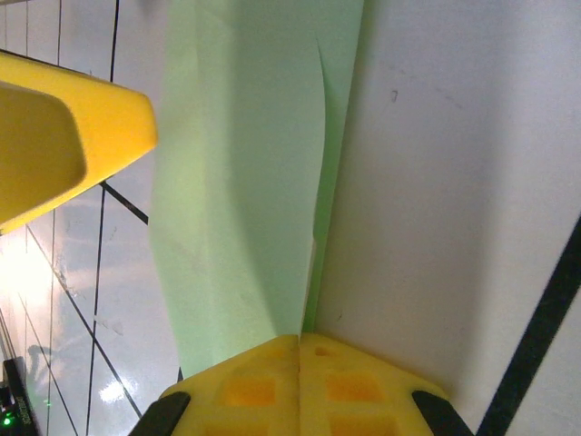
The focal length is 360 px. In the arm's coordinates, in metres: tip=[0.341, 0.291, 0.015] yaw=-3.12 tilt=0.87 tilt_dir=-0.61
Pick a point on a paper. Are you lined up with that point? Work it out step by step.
Paper: at (239, 158)
Where the gripper would land, going straight down: (309, 349)
Gap right in the image ≈ -0.025 m
Gap up in the image ≈ 0.055 m
Image right, in the arm's axes = (cos(yaw), sin(yaw)) = (cos(-3.12), sin(-3.12)) = (-1.000, -0.022)
Image up, in the arm's axes = (-sin(yaw), cos(yaw)) = (0.022, -1.000)
Move = gap right × image right + gap up × image up = -0.025 × (-1.000, -0.022) + 0.055 × (0.022, -1.000) = (0.026, -0.054) m
New position = tip + move = (0.341, 0.291) + (0.026, -0.054) = (0.367, 0.237) m
Distance to move = √(0.026² + (-0.054)²) = 0.060 m
Lined up (within 0.02 m)? 0.060 ≥ 0.02, so no
